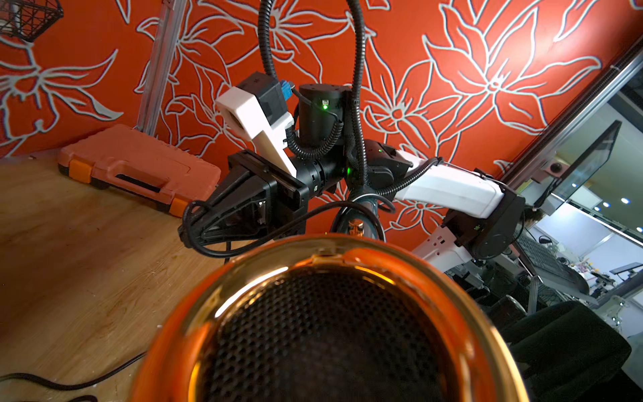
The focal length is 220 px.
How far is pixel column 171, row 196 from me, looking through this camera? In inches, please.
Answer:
20.0 in.
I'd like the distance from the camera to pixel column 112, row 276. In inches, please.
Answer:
14.8 in.
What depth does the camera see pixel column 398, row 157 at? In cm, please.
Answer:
30.1 cm.
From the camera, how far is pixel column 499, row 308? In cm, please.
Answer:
70.1 cm.
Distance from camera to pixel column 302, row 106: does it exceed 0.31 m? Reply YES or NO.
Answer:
NO.
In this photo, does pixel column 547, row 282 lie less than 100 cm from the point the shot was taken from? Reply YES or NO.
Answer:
YES.
